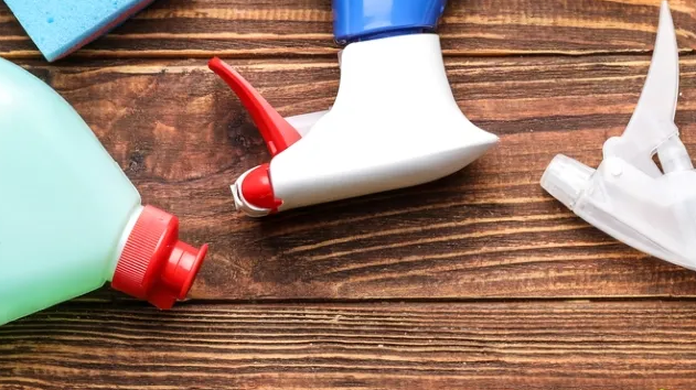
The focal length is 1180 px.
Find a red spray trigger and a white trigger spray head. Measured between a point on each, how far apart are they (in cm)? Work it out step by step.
Red spray trigger: at (269, 130), depth ≈ 44.1 cm
White trigger spray head: at (665, 188), depth ≈ 44.8 cm
Gap in the image plane ≈ 15.1 cm
Depth gap = 44.8 - 44.1 = 0.7 cm
Total distance = √(gap in the image plane² + depth gap²) = √(15.1² + 0.7²) = 15.1 cm
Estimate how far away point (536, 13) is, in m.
0.466
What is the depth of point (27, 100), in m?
0.431
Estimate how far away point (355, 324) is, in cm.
46.2
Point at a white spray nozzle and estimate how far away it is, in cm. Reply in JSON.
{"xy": [361, 129], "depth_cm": 44.2}
